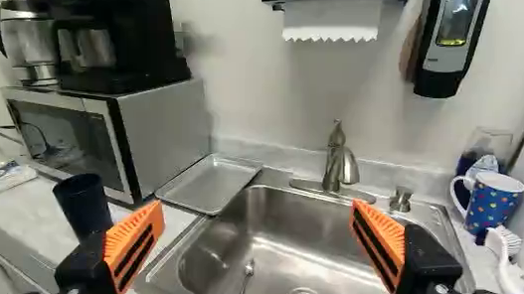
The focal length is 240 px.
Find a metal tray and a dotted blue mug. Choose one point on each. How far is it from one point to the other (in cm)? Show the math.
Metal tray: at (207, 187), depth ≈ 73.1 cm
Dotted blue mug: at (496, 197), depth ≈ 49.3 cm
Difference in the image plane ≈ 66.1 cm
Depth difference = 73.1 − 49.3 = 23.8 cm
Straight-line distance = √(difference in the image plane² + depth difference²) = √(66.1² + 23.8²) = 70.3 cm
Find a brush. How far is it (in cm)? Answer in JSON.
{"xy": [511, 280], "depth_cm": 42.6}
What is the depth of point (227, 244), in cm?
68.9
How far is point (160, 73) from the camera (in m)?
0.690
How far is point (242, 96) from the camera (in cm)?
82.2
